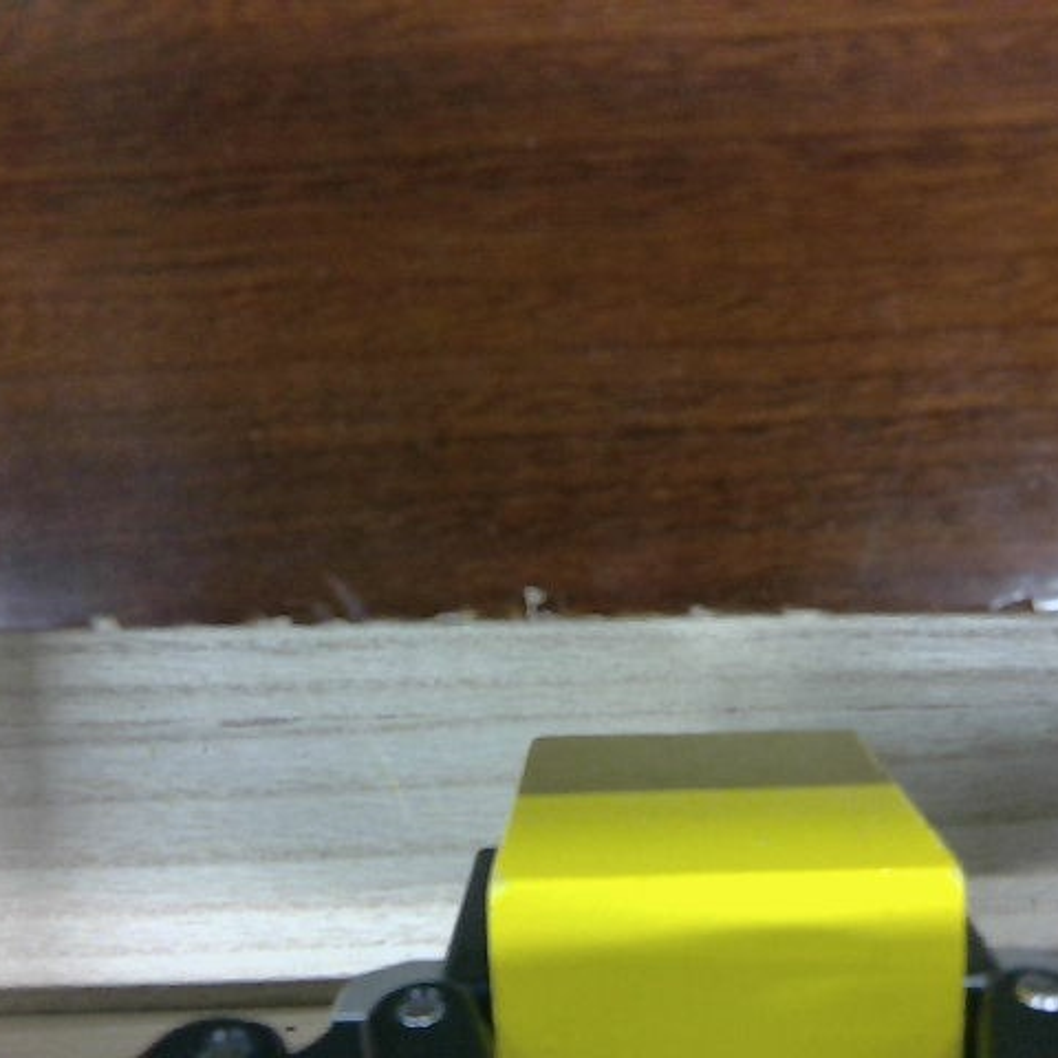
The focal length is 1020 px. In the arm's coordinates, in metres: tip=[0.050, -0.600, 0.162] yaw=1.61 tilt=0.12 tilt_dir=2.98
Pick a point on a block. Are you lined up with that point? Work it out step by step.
Block: at (721, 904)
Going straight down, the gripper lands at: (695, 899)
Gap right in the picture ≈ -0.001 m
Gap up in the picture ≈ 0.016 m
Picture right, in the arm's axes = (cos(yaw), sin(yaw)) = (cos(1.61), sin(1.61)) = (-0.039, 0.999)
Picture up, in the arm's axes = (-sin(yaw), cos(yaw)) = (-0.999, -0.039)
Move = gap right × picture right + gap up × picture up = -0.001 × (-0.039, 0.999) + 0.016 × (-0.999, -0.039) = (-0.016, -0.002) m
Target = tip + move = (0.050, -0.600) + (-0.016, -0.002) = (0.034, -0.602) m
Distance to move = √((-0.016)² + (-0.002)²) = 0.016 m
Lined up (within 0.02 m)? 0.016 < 0.02, so yes
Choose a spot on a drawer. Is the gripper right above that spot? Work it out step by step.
Drawer: at (239, 794)
Going straight down, the gripper lands at: (695, 899)
Gap right in the picture ≈ -0.087 m
Gap up in the picture ≈ 0.006 m
Picture right, in the arm's axes = (cos(yaw), sin(yaw)) = (cos(1.61), sin(1.61)) = (-0.039, 0.999)
Picture up, in the arm's axes = (-sin(yaw), cos(yaw)) = (-0.999, -0.039)
Move = gap right × picture right + gap up × picture up = -0.087 × (-0.039, 0.999) + 0.006 × (-0.999, -0.039) = (-0.003, -0.087) m
Target = tip + move = (0.050, -0.600) + (-0.003, -0.087) = (0.047, -0.687) m
Distance to move = √((-0.003)² + (-0.087)²) = 0.087 m
Lined up (within 0.02 m)? 0.087 ≥ 0.02, so no
